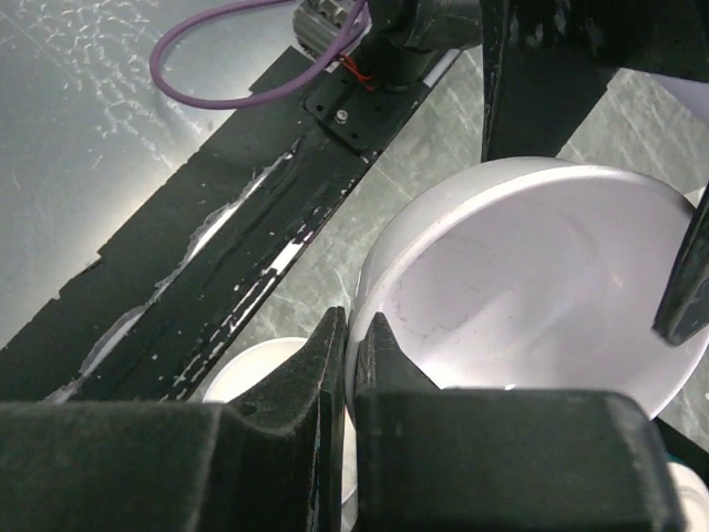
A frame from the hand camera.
farther one between the point at 167,395 and the point at 376,270 ... The point at 167,395
the point at 157,293 range from camera ... 37.0 centimetres
the point at 104,272 depth (from camera) ... 36.4 centimetres
est. distance the point at 201,109 to the point at 466,367 ... 33.9 centimetres
distance from camera to the point at 466,367 ... 18.3 centimetres
range to the point at 428,218 ... 11.4 centimetres
Distance (the point at 167,395, the point at 376,270) ... 29.3 centimetres
